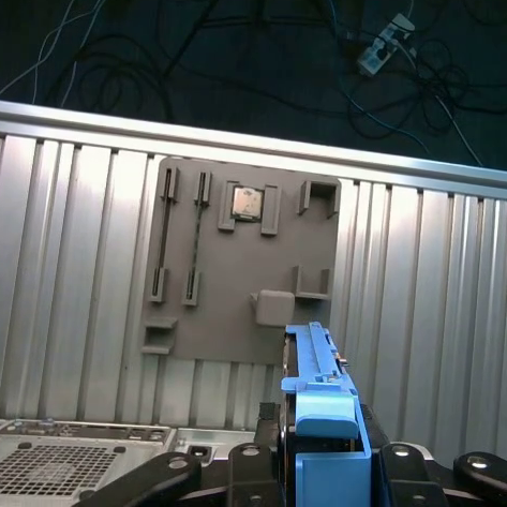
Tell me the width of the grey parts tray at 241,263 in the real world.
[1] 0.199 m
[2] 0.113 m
[1]
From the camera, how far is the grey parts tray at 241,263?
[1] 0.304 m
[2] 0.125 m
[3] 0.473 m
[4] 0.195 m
[3]
